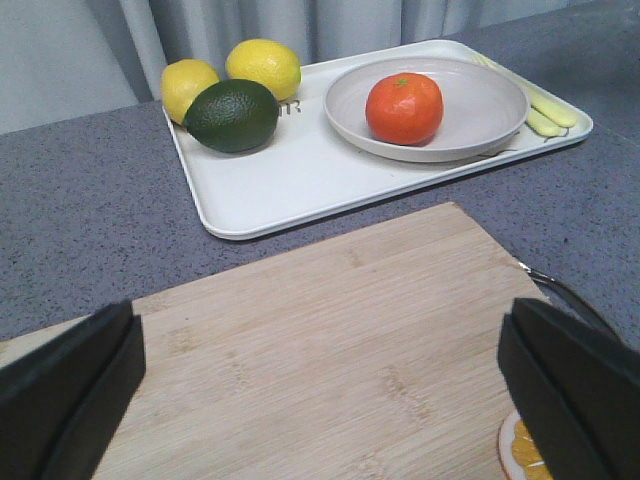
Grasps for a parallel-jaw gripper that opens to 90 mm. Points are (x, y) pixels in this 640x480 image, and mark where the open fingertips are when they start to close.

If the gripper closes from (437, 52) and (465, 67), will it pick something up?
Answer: No

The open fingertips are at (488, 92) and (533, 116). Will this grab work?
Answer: No

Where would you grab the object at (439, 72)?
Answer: [[483, 109], [536, 99]]

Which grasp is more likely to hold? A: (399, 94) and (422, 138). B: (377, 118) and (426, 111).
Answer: A

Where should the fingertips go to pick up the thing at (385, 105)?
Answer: [[353, 113], [452, 118]]

